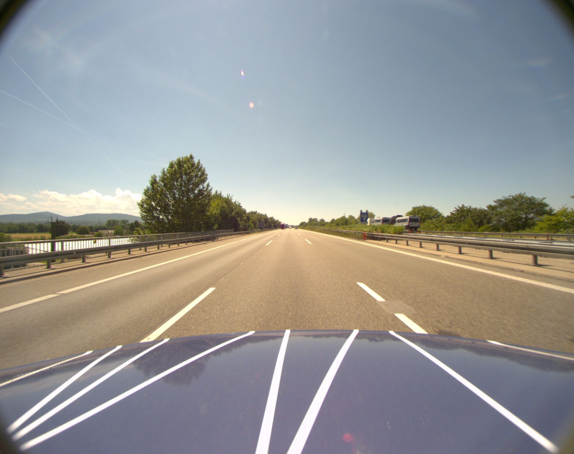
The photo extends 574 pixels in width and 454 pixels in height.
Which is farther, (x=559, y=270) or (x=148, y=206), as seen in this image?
(x=148, y=206)

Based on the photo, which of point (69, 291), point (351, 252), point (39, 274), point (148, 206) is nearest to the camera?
point (69, 291)

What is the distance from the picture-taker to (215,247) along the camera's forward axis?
17.6 metres

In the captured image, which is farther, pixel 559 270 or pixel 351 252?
pixel 351 252

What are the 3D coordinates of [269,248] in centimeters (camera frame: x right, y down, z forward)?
(-140, 144, 1538)

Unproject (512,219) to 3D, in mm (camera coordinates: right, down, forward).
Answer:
(33742, -1411, 30353)

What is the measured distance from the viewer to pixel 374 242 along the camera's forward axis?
54.0 ft

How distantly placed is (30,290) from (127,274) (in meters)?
2.31

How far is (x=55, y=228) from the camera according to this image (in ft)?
92.2

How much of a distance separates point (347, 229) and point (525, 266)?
2101cm

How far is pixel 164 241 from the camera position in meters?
16.9

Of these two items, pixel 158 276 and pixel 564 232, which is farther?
pixel 564 232

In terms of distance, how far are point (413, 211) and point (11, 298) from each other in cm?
6468

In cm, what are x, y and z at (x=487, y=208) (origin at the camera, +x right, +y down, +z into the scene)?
(3468, -370, 3511)

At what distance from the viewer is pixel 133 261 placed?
10.8 metres

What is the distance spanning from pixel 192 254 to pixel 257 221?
6327cm

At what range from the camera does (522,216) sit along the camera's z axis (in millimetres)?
29600

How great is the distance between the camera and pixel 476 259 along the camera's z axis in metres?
8.02

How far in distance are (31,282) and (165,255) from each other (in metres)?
6.11

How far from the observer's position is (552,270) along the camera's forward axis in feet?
19.6

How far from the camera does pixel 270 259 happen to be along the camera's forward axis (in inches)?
410

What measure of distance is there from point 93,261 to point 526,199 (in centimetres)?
5030

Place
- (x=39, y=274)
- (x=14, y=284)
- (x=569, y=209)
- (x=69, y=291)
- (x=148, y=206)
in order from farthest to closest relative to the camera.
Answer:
(x=569, y=209), (x=148, y=206), (x=39, y=274), (x=14, y=284), (x=69, y=291)
